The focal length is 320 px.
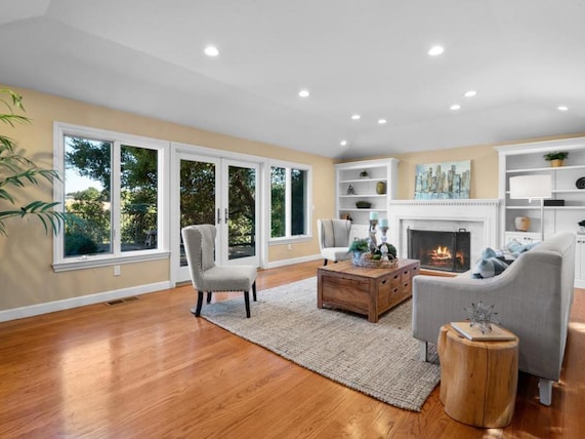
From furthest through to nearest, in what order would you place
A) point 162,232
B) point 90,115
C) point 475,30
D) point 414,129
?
1. point 414,129
2. point 162,232
3. point 90,115
4. point 475,30

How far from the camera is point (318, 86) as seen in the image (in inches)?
164

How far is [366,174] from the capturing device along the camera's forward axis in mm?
7510

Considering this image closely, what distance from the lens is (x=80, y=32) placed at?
2798mm

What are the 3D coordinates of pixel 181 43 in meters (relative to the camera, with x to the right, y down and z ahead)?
(-1.02, -1.62, 2.96)

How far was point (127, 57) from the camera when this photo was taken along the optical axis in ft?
10.7

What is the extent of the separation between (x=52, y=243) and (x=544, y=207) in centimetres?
693

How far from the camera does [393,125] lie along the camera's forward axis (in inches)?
241

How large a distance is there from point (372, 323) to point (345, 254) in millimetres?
2306

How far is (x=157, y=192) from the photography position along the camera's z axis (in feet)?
15.2

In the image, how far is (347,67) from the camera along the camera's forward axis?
11.6ft

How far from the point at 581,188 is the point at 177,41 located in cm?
595

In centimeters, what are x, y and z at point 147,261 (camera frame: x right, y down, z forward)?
(-202, 57, 442)

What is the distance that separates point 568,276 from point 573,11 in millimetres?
1855

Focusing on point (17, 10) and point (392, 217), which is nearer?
point (17, 10)

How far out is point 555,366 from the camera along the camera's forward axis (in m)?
1.91

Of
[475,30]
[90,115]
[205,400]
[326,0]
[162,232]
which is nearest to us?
[205,400]

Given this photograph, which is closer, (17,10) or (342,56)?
(17,10)

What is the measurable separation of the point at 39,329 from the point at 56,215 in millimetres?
1119

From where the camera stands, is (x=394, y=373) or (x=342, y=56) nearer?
(x=394, y=373)

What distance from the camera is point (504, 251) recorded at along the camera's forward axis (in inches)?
134

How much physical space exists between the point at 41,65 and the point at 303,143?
14.5 feet

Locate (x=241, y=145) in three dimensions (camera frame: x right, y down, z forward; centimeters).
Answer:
(-91, -131, 569)
